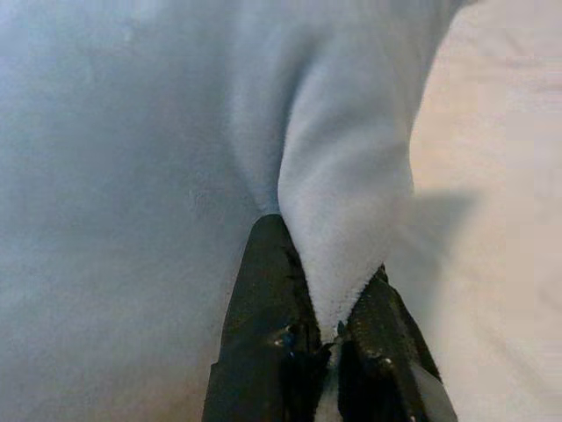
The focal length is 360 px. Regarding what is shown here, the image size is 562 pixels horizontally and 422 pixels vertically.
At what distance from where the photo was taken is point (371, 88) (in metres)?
0.086

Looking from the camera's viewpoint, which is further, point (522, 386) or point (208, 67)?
point (522, 386)

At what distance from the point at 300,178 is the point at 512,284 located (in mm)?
259

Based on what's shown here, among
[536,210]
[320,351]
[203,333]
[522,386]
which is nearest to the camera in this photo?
[320,351]

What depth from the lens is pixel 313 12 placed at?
90 millimetres

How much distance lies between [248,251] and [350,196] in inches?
0.94

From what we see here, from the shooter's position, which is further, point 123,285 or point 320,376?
point 123,285

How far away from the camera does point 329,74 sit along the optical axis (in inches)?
3.35

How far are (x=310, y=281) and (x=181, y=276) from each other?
4.2cm

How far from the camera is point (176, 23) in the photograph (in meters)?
0.096

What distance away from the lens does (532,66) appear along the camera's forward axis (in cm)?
51.8

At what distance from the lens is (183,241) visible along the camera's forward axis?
0.096 m

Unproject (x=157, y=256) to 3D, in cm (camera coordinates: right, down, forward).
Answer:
(-3.3, 1.3, 9.4)

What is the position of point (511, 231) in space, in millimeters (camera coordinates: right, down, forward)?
(195, 21, 303)

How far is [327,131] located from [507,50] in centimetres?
65.7

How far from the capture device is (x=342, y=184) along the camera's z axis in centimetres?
7.4

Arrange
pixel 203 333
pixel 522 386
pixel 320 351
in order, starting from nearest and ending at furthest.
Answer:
1. pixel 320 351
2. pixel 203 333
3. pixel 522 386

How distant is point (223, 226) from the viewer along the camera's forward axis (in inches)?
3.80

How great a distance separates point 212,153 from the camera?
0.098 meters

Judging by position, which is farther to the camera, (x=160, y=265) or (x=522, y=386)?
(x=522, y=386)

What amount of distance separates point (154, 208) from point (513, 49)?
2.219ft

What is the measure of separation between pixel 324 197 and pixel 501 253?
278 mm

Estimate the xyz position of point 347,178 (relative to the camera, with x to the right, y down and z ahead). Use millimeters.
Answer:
(14, -6, 75)
